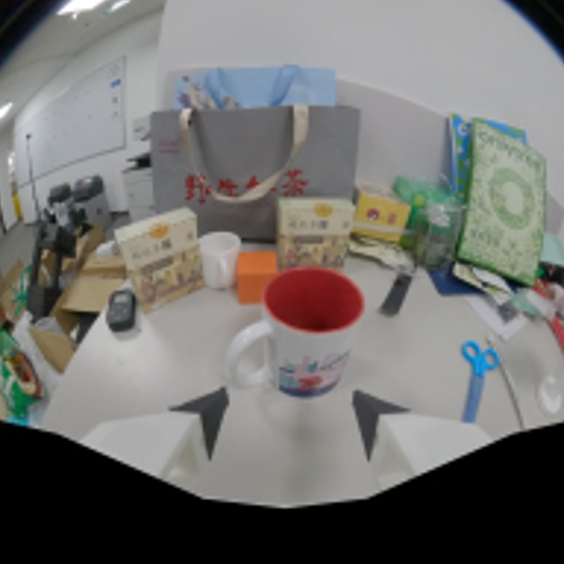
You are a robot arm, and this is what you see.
**What's the z-distance of point <403, 383> from the camera? In inches, please. Just the number.**
9.1

**How much farther than the white table at <148, 365> is the orange block at <257, 274> from the camera? In inches, please. Just the number.**
2.5

**Depth reading at point <395, 336>? In inches, please. Just the number.**
11.2

**I'd like the distance from the camera to the small white cup at <221, 257>. In inches, please. Just the number.**
12.3

**Guess how far point <474, 295> is from the lens. In inches, please. Just the number.**
13.5

**What is the distance between the small white cup at <221, 257> and the white table at <148, 365>, measured point to point? In inches, please. Just the number.**
6.2

